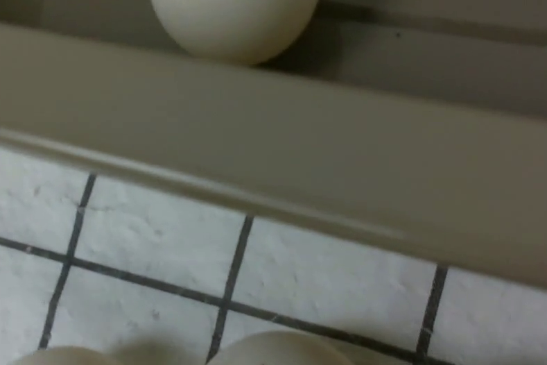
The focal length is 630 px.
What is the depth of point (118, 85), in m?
0.071
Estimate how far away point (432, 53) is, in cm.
14.9
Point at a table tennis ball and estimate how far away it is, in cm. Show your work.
Position in the image: (239, 32)
Endpoints: (167, 32), (301, 32)
Apparent span = 301 - 167 = 134 px
Actual span ≈ 3.1 cm
Distance = focal length × actual span / apparent span = 630 × 3.1 / 134 = 14.6 cm
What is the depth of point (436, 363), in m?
0.142
